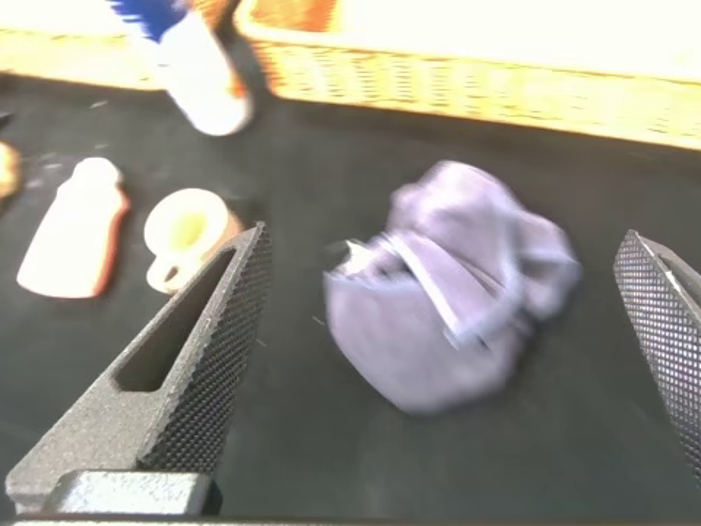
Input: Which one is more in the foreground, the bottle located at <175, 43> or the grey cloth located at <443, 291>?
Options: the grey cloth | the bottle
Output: the grey cloth
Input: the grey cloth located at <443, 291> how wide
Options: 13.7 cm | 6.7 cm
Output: 13.7 cm
